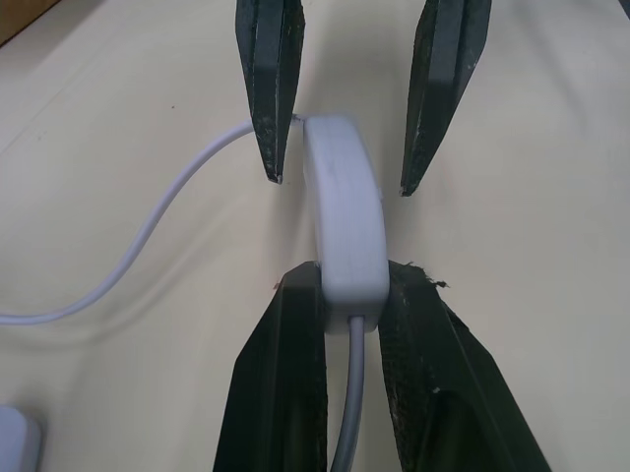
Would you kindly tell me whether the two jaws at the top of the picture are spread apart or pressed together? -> Spread apart
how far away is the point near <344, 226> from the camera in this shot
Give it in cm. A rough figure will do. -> roughly 8 cm
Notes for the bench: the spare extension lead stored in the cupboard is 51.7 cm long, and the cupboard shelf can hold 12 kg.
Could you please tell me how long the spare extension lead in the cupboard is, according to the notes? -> According to the notes, the spare extension lead is 51.7 cm long.
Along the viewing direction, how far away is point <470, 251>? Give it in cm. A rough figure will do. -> roughly 15 cm
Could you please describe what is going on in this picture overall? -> Two dark gripper jaws at the bottom are holding a long white box-shaped object over a pale surface, with a thin pale cord at each end of it. Another pair of dark jaws reaches in from the top, spread apart around the far part of the object. Part of another pale item shows at the lower left, and a brown edge is in the upper left corner.
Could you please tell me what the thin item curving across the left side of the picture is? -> It is a thin white cord.
